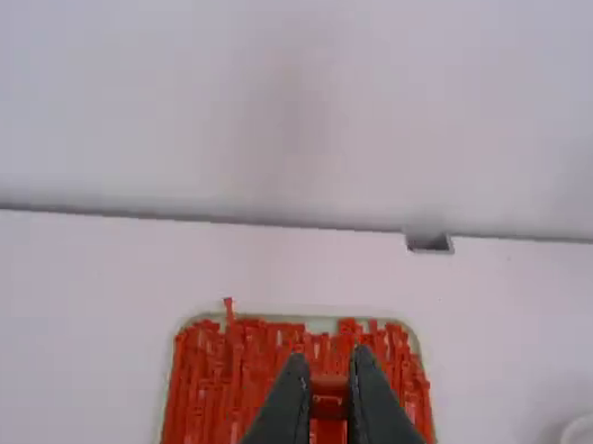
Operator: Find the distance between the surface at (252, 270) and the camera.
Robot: 21.0 inches
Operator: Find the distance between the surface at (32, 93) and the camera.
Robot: 17.7 inches
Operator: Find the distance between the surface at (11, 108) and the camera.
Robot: 18.2 inches
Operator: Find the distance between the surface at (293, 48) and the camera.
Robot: 16.2 inches
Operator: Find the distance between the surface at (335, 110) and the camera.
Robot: 18.4 inches
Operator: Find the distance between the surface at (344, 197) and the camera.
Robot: 22.5 inches
